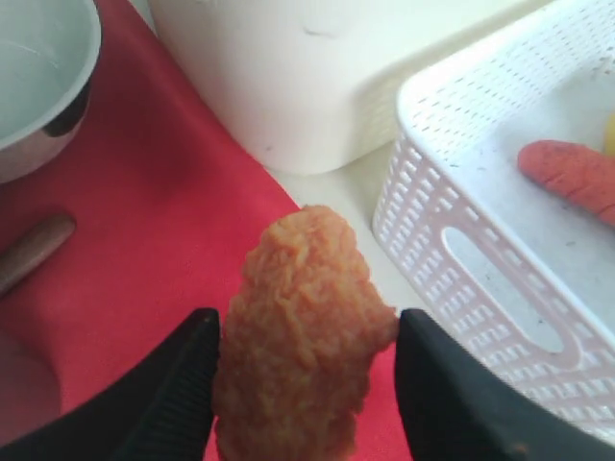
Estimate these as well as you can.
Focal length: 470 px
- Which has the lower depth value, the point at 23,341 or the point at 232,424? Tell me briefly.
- The point at 232,424 is in front.
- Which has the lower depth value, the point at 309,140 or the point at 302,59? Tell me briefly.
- The point at 302,59 is in front.
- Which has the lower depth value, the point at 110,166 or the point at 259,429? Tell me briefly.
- The point at 259,429 is in front.
